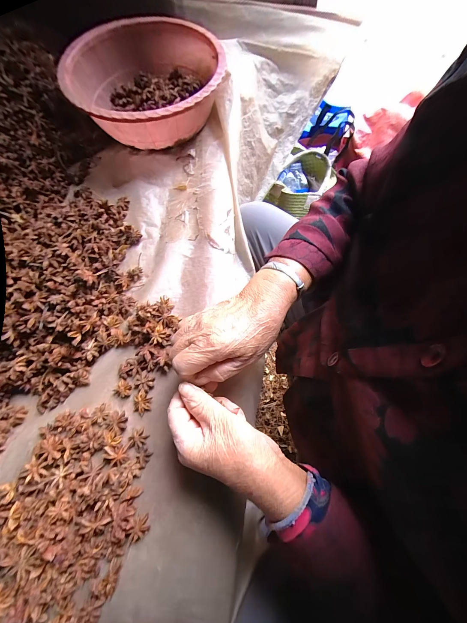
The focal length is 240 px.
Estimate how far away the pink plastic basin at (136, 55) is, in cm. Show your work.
Opposite edges: (56, 73), (226, 72)
Physical span: about 30.9 cm
Apparent span = sqrt((226 - 56)^2 + (73 - 72)^2) = 170 px
Depth = focal length * physical span / apparent span = 240 * 30.9 / 170 = 43.6 cm
